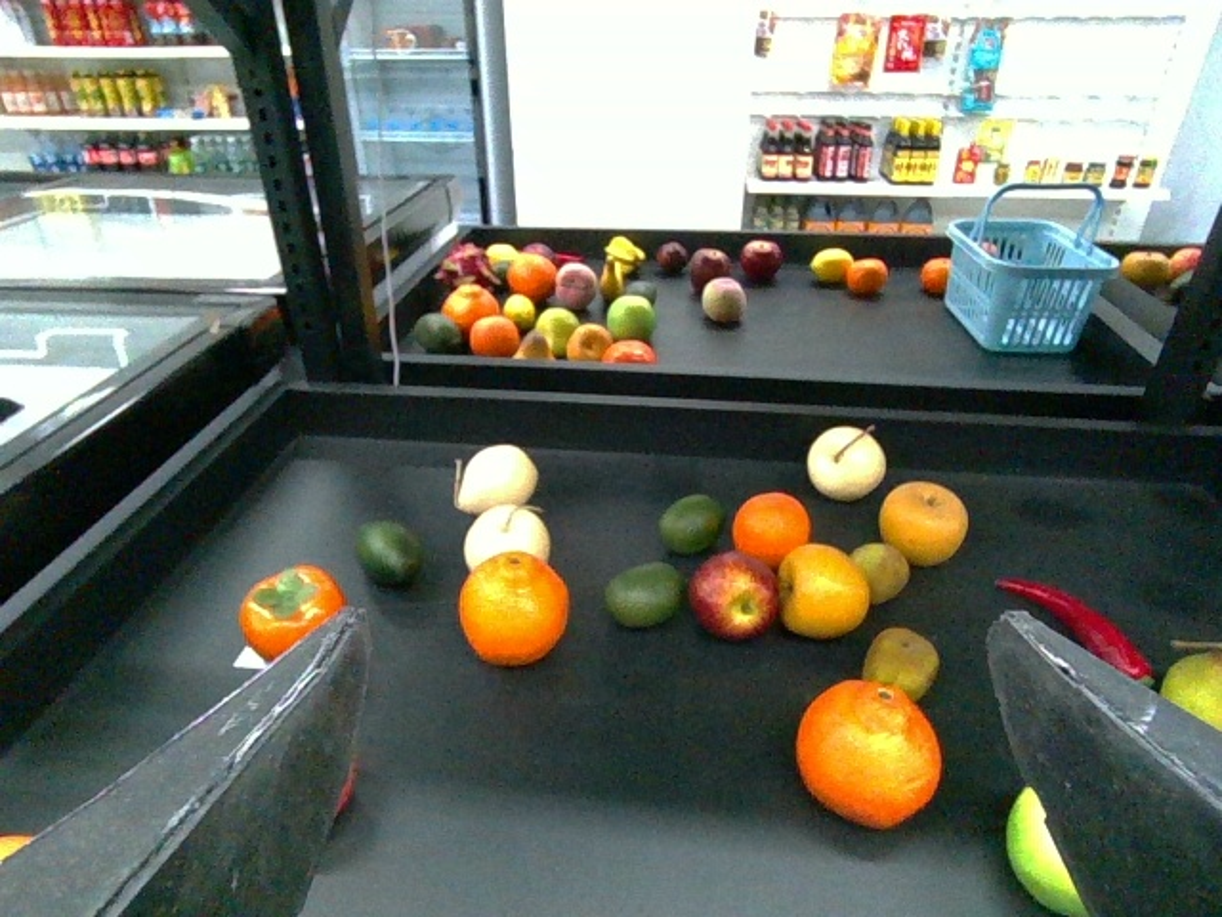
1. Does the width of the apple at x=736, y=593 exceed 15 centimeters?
No
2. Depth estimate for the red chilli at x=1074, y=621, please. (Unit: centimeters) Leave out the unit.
70.4
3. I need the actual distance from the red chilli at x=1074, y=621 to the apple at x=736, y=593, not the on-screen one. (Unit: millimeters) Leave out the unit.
327
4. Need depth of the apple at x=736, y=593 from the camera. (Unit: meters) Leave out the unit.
0.665
